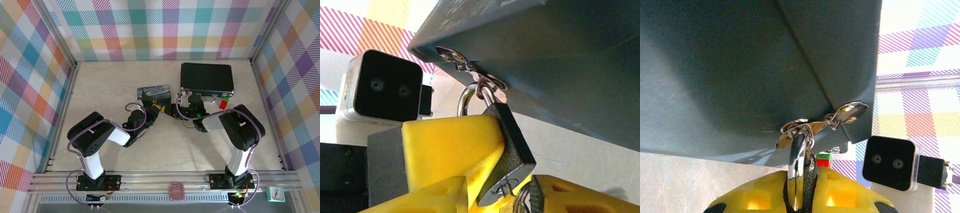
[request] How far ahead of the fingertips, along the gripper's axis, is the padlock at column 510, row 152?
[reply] 1.0 cm
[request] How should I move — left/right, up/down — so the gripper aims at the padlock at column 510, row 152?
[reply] Right 0.4 cm and up 0.8 cm
